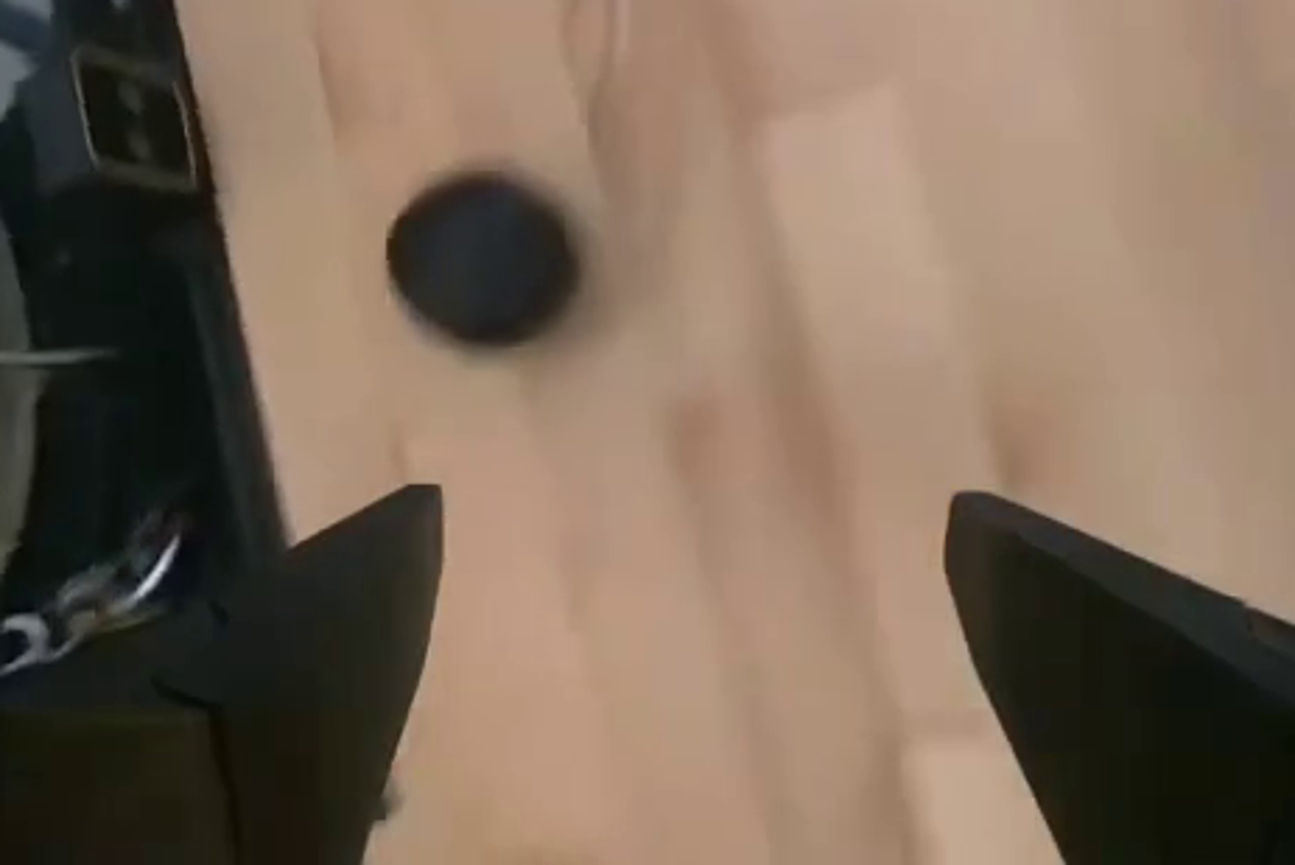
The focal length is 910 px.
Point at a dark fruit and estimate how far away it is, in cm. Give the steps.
Location: (485, 256)
Endpoints: (420, 195), (549, 324)
Apparent size = √((549 - 420)² + (324 - 195)²) = 182 px
Physical size ≈ 5.1 cm
Depth = focal length · physical size / apparent size = 910 · 5.1 / 182 = 25.5 cm
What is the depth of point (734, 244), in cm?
27.8
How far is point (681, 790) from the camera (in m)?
0.28
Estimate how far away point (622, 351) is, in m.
0.29
